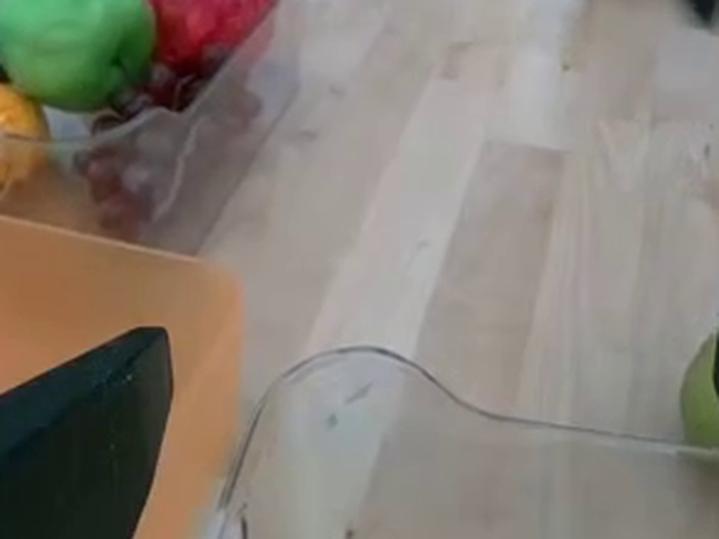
- extra camera distance the surface at (615, 130) compared to the surface at (125, 432): 375 mm
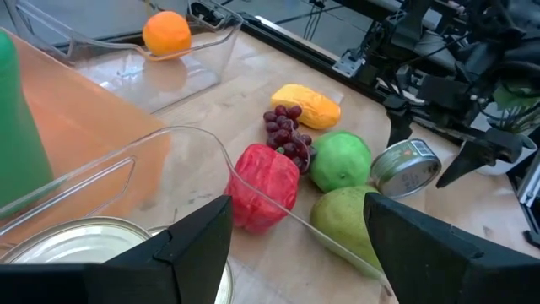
- extra camera distance the surface at (272, 125) compared to the surface at (45, 200): 227 mm
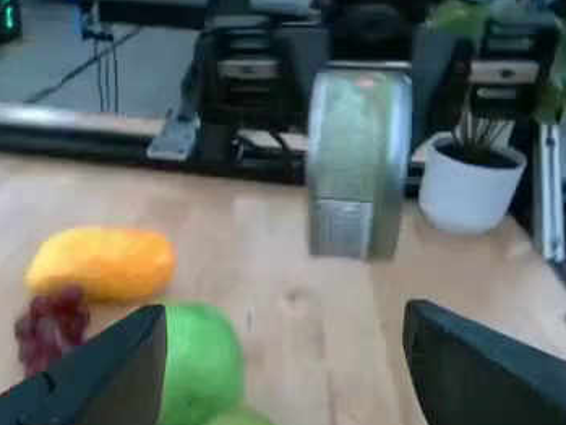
- extra camera distance the surface at (4, 112) compared to the surface at (511, 320): 262 mm
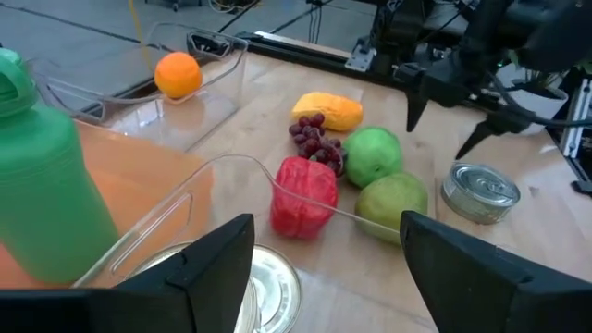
- extra camera distance the surface at (444, 118) compared to the surface at (37, 130): 404 mm
